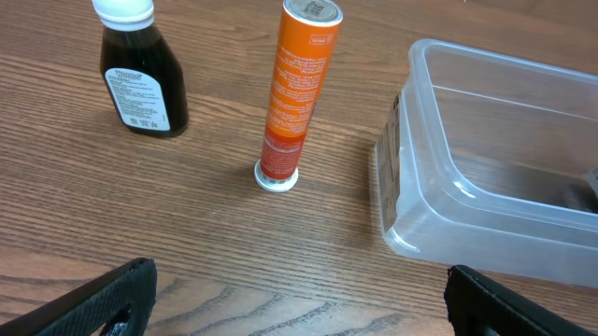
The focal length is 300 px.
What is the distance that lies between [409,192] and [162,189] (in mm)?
170

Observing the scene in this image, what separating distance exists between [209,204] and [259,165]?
0.046m

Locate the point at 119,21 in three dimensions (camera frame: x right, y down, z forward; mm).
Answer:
(-99, -81, 164)

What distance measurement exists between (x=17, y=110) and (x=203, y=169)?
0.500 feet

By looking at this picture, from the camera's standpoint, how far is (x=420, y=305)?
20.5cm

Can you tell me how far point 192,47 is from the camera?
0.318 meters

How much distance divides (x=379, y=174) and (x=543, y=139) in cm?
16.2

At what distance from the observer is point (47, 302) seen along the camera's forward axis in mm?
167

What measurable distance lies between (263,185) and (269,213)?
2.3 cm

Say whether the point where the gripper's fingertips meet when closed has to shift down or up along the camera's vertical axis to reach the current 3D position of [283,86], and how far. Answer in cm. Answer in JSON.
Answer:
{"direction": "up", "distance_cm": 7.6}

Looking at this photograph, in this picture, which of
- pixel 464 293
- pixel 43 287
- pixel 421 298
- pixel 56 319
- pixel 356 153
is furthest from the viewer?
pixel 356 153

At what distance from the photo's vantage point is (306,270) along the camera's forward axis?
0.672ft

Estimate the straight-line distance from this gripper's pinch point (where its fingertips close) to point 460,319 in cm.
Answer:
4.9

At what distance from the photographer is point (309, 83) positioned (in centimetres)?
15.2

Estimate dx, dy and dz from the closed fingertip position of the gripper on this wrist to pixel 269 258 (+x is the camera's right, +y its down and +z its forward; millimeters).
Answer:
(-20, 26, 110)

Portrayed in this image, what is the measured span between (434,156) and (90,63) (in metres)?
0.303

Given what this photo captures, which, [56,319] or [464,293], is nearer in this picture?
[56,319]

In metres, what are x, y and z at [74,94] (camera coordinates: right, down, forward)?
(-0.191, -0.063, 0.253)

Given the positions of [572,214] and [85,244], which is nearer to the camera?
[572,214]

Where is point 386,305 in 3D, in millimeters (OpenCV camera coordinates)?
(57, 91, 201)

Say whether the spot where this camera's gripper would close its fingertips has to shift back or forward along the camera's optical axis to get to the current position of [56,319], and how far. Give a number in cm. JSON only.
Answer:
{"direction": "back", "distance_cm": 3.7}

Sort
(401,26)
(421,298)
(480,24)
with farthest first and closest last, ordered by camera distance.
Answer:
(480,24) > (401,26) > (421,298)

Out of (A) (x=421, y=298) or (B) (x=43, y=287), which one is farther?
(A) (x=421, y=298)

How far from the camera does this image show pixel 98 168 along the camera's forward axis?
0.219m

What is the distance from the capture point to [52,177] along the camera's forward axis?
0.208 metres

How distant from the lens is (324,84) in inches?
12.66

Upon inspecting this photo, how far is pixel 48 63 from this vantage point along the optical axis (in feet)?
0.878
